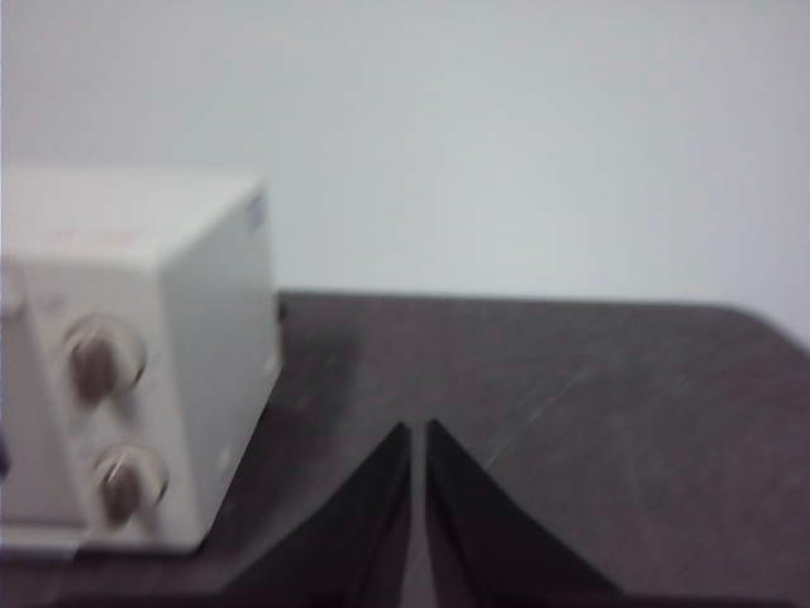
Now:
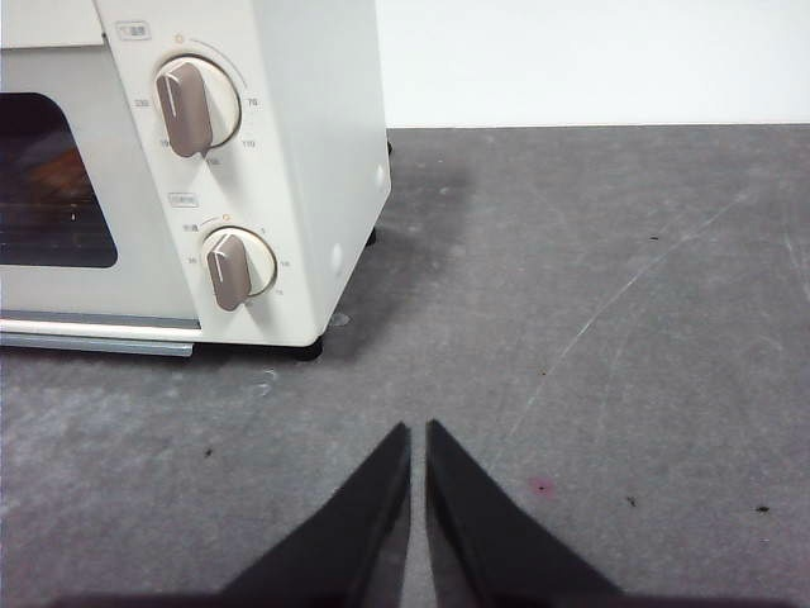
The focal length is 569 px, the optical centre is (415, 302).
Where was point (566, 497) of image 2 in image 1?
out of view
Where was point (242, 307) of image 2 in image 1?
[130, 518]
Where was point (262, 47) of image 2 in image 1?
[168, 316]
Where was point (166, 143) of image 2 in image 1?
[72, 383]
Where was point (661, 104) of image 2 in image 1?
[519, 281]
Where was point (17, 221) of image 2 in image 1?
out of view
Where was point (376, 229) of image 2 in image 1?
[266, 408]
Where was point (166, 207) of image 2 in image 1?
[65, 432]
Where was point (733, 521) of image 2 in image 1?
out of view
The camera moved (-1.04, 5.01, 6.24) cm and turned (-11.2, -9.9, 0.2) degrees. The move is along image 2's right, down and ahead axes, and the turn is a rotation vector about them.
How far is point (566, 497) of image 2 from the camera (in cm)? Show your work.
In image 1: out of view, so can't triangulate
Depth ≈ 24.5 cm
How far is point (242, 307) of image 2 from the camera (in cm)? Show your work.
In image 1: (130, 518)
Lens distortion: small
Without the rotation = (130, 518) rotated by (11.2, 9.9, -0.2) degrees = (256, 389)
Parallax in y = 389 - 307 = 82 px
Pixels from centre = 389 - 302 = 87 px
Depth = (focal length · move down - pixels from centre · move ahead) / parallax = (569 · 5.01 - 87 · 6.24) / 82 = (2850.69 - 542.88) / 82 = 2307.81 / 82 = 28.1 cm
